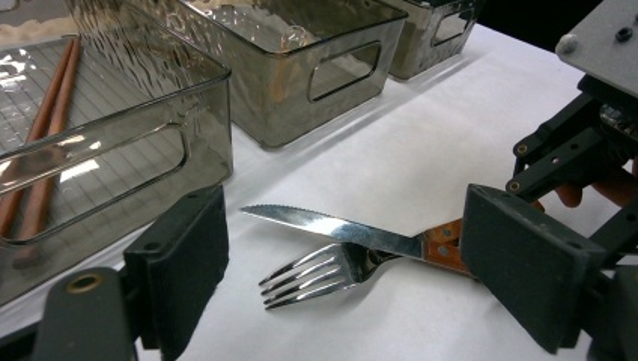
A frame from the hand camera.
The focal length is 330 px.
From the viewpoint of this photo, point (x=271, y=211) is 19.1 cm away.
The fork at pixel (x=316, y=274) sits 16.8 cm from the camera.
A straight line from the fork at pixel (x=316, y=274) to point (x=271, y=211) would be 4.7 cm long.
The depth gap between point (x=250, y=337) and the farther point (x=121, y=56) is 11.6 cm.
Depth-wise, point (x=340, y=226) exceeds point (x=405, y=342) by 2.8 cm.
